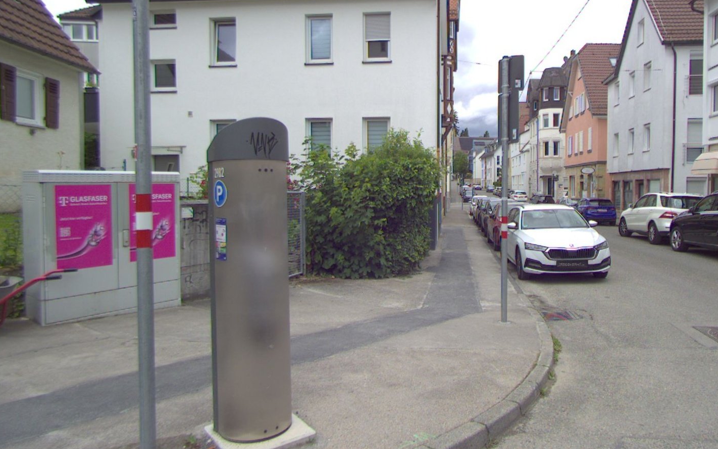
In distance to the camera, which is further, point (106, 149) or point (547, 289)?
point (106, 149)

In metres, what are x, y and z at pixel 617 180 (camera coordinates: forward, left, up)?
(30.68, -16.60, 2.66)

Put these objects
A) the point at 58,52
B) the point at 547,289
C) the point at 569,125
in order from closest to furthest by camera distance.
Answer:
the point at 547,289 < the point at 58,52 < the point at 569,125

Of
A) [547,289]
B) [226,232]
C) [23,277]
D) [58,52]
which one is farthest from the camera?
[58,52]

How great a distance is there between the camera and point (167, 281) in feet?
20.3

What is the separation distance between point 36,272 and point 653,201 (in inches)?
679

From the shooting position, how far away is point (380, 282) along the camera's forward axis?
8.70 m

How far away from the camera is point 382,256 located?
9.93 m

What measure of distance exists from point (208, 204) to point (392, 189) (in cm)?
676

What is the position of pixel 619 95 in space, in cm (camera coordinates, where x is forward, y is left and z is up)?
(2975, -1639, 779)

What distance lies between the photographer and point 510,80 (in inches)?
239

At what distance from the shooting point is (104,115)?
16.5 meters

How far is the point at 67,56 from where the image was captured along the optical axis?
12.6m

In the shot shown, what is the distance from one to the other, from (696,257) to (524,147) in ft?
210

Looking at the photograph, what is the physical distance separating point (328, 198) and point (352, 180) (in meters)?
0.93

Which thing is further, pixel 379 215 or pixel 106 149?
pixel 106 149

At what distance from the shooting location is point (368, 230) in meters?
9.57

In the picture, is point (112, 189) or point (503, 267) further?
point (503, 267)

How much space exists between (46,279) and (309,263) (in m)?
4.94

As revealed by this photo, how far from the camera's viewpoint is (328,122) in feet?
50.2

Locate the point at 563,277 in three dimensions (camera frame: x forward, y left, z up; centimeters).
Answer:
(969, -407, -102)

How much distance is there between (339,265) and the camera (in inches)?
375

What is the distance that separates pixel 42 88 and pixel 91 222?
878 centimetres
